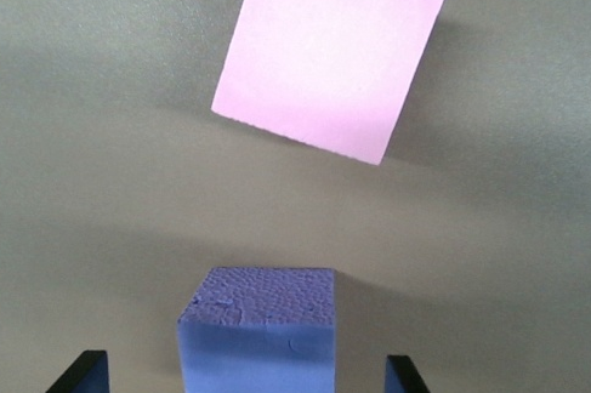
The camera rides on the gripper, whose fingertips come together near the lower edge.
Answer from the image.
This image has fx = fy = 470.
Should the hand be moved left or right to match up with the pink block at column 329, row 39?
right

